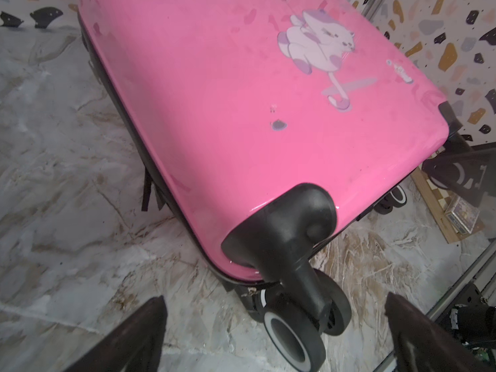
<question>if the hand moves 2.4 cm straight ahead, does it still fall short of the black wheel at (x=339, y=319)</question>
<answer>yes</answer>
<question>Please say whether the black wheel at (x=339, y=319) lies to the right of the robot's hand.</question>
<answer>yes</answer>
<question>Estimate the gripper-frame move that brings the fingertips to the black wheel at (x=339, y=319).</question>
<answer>right: 4.5 cm / down: 7.1 cm / forward: 4.0 cm</answer>
